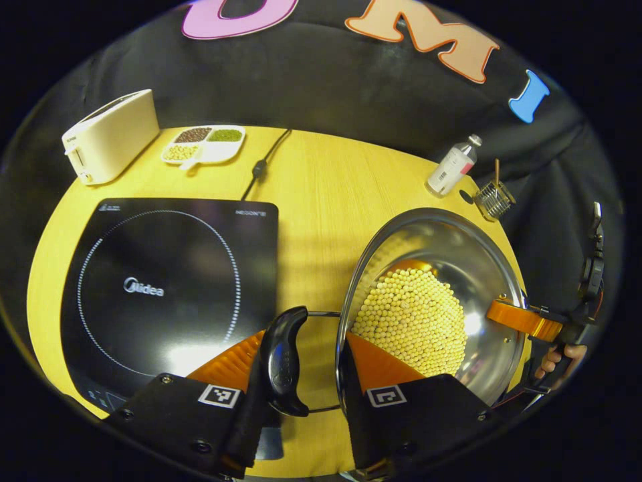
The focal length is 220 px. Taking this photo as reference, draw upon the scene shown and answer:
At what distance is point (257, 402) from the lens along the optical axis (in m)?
0.061

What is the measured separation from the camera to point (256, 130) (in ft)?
1.325

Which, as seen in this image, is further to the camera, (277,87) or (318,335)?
(277,87)

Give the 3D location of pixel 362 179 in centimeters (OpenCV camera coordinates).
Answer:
(8.0, -13.2, 38.6)

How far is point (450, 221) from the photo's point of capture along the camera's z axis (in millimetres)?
189

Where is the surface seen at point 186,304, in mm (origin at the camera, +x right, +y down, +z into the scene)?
(-114, 62, 150)

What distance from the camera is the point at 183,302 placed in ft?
0.492

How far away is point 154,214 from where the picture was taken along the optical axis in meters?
0.186

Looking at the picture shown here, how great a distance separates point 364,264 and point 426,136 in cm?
50.2

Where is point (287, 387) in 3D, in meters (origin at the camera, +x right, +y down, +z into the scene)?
(-0.016, 0.088, 0.087)

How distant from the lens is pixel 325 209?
1.040 ft

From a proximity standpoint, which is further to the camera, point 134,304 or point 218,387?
point 134,304

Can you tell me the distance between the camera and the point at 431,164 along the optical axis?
19.94 inches

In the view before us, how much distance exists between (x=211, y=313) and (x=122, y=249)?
0.130 metres

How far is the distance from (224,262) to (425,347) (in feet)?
0.733

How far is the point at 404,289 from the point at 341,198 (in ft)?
0.646

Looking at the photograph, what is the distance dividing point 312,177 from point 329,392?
0.355 meters

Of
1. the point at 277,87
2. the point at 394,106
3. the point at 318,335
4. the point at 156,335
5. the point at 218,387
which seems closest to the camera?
the point at 218,387

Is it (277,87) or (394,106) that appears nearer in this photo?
(277,87)

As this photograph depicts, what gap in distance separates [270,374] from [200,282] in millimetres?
118

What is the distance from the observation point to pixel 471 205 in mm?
466

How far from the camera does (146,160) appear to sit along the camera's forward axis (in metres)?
0.290

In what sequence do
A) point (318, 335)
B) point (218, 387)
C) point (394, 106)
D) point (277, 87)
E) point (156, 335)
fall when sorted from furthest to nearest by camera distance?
point (394, 106) > point (277, 87) > point (318, 335) > point (156, 335) > point (218, 387)
